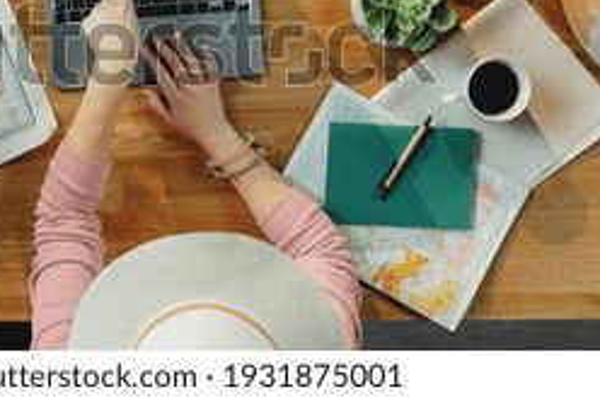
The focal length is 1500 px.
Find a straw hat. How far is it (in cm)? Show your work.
Pixel: (204, 301)
Endpoints: (83, 298), (327, 301)
Span in pixels = √((327 - 83)² + (301 - 298)²) = 244 px
Real span ≈ 29.6 cm
Distance = focal length × real span / span in pixels = 1500 × 29.6 / 244 = 182.0 cm
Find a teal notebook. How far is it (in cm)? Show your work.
Pixel: (417, 184)
Endpoints: (327, 170), (472, 182)
Span in pixels = √((472 - 327)² + (182 - 170)²) = 145 px
Real span ≈ 20.8 cm
Distance = focal length × real span / span in pixels = 1500 × 20.8 / 145 = 215.2 cm
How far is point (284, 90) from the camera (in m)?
2.16
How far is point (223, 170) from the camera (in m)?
2.12
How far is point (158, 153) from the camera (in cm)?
215.2
